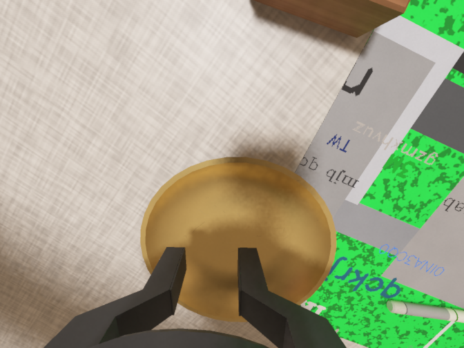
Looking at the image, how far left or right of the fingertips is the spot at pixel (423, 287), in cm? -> 15.2 centimeters right
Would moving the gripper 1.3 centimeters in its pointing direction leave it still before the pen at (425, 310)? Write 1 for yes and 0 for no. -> 1
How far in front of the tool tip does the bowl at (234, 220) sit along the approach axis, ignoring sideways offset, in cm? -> 3.8 centimeters
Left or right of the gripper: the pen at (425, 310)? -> right
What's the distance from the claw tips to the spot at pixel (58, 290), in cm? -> 15.8 centimeters
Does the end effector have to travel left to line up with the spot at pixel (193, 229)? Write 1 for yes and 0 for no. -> 1
